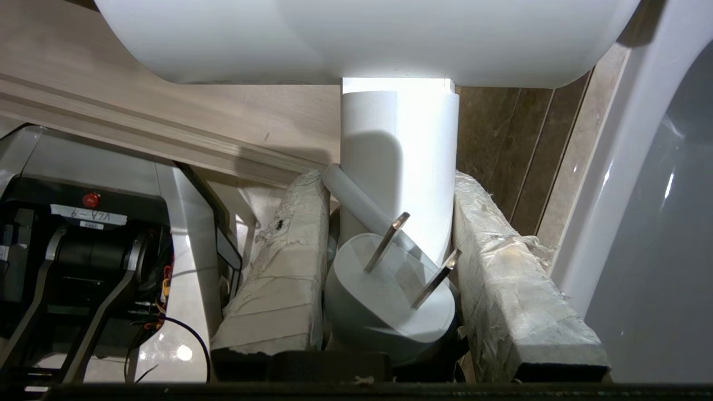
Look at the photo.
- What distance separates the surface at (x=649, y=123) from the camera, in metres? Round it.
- Somewhere near 0.46 m.
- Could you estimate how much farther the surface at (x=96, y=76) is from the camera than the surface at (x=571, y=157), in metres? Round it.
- Close to 0.11 m.
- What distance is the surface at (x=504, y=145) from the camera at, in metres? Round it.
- The surface at (x=504, y=145) sits about 0.61 m away.
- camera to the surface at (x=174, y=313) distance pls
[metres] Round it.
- Approximately 0.71 m.
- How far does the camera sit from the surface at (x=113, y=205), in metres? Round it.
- It's 0.65 m away.
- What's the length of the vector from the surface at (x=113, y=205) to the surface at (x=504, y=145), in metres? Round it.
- approx 0.71 m
